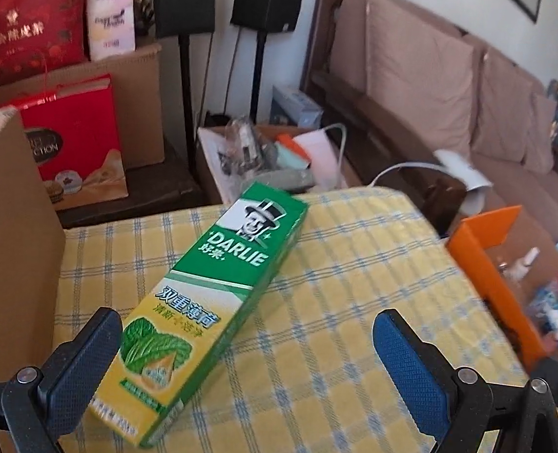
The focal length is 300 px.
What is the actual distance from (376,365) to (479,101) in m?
1.309

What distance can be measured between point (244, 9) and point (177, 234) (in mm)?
706

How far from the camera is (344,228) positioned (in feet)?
1.045

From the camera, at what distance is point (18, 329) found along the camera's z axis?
125 millimetres

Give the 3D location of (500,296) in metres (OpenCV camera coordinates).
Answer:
(0.281, 0.087, 0.296)

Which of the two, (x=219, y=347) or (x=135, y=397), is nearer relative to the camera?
(x=135, y=397)

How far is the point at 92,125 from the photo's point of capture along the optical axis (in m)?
0.416

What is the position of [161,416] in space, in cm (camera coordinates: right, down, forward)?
(-6.1, 10.3, 13.0)

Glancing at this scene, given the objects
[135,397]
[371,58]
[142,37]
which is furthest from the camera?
[371,58]

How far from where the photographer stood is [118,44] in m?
0.451

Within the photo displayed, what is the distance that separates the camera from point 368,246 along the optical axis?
306 mm

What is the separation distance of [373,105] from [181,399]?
76.6 centimetres

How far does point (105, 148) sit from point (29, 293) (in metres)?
0.388

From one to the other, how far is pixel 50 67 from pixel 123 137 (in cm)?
22.3

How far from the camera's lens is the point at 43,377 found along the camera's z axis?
0.178ft

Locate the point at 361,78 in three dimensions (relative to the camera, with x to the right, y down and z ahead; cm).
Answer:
(25.9, -44.5, 81.4)

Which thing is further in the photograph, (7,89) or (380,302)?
(7,89)

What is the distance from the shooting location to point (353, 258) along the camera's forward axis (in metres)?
0.291

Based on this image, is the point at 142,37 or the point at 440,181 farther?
the point at 142,37

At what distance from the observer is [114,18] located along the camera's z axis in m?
0.410

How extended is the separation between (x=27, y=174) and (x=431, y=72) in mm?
1044

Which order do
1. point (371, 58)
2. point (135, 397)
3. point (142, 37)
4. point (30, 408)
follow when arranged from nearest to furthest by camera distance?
point (30, 408) < point (135, 397) < point (142, 37) < point (371, 58)

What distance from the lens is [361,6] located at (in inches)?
28.13
